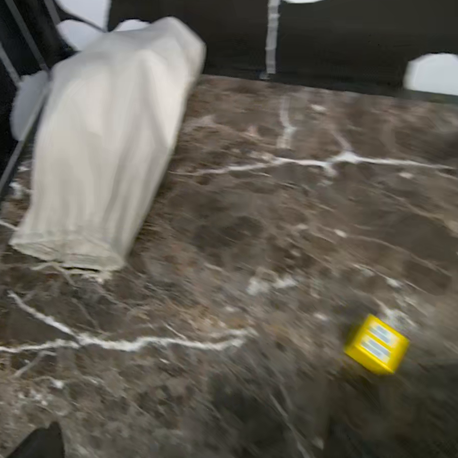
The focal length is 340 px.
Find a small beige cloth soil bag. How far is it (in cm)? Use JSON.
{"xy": [120, 88], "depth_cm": 29.6}
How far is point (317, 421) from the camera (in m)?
0.27
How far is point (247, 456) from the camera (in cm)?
26.7
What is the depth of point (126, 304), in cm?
32.1
